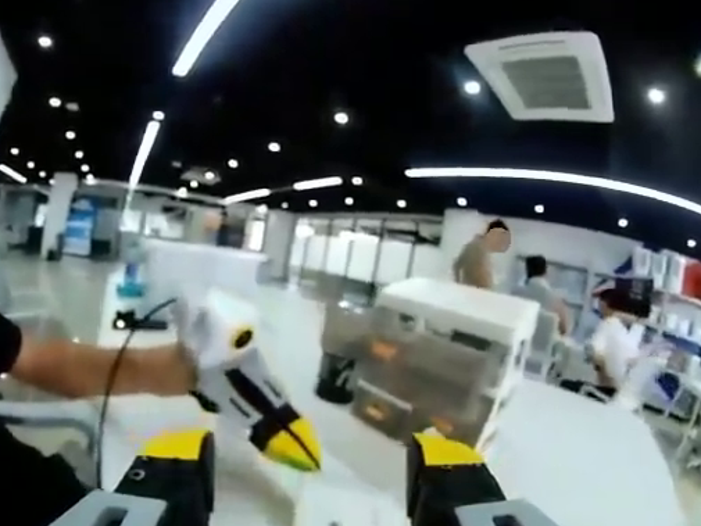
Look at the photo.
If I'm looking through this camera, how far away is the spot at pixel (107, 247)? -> That's 439.5 cm.
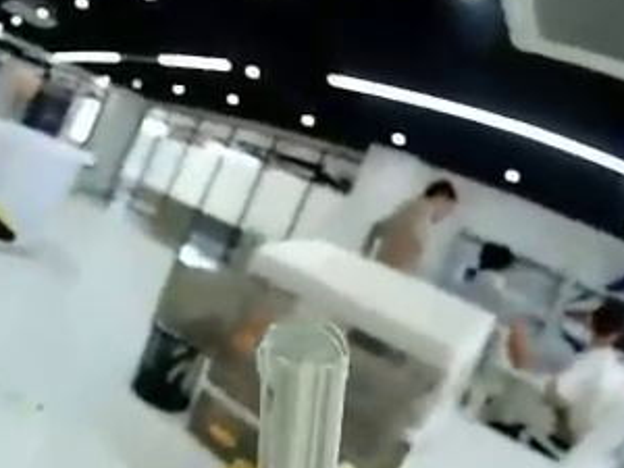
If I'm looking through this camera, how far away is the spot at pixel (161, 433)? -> That's 42.0 cm.
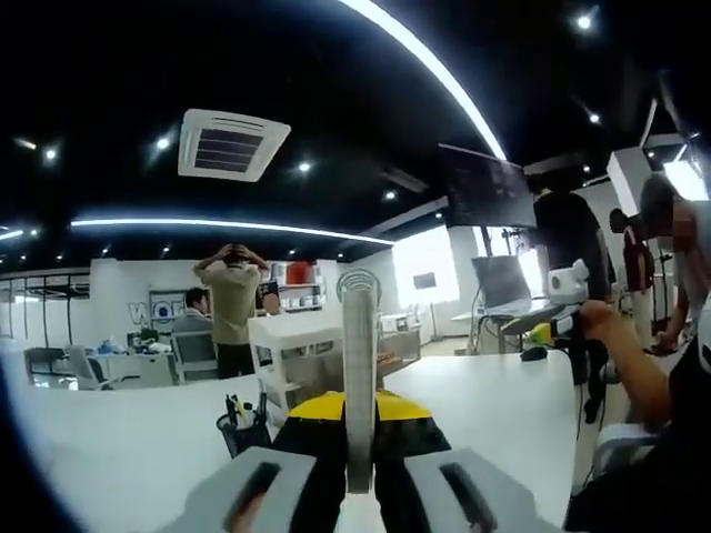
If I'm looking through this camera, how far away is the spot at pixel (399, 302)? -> That's 540.9 cm.
